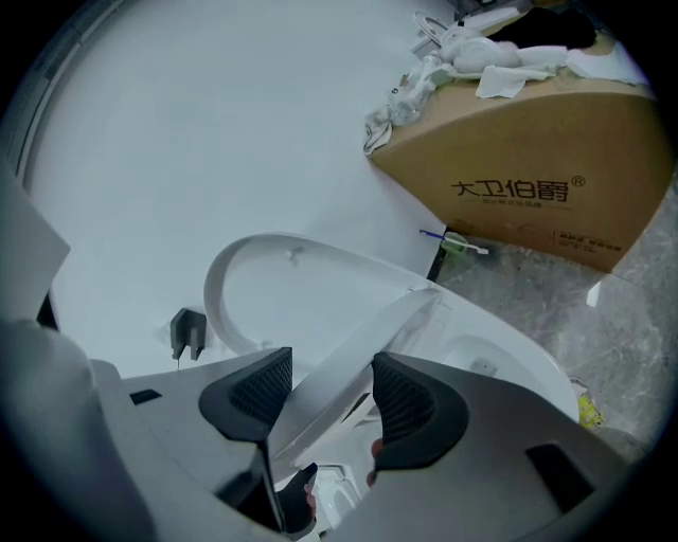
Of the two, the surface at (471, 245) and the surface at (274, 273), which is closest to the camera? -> surface at (274, 273)
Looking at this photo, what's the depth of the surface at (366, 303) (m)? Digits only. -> 0.395
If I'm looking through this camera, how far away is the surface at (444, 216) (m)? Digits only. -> 0.628
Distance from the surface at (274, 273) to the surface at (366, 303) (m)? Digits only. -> 0.229
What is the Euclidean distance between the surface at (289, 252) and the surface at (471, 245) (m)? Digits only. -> 0.809
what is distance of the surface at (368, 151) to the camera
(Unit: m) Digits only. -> 0.470
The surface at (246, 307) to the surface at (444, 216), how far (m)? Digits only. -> 0.826
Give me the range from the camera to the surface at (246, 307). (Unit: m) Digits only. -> 0.344
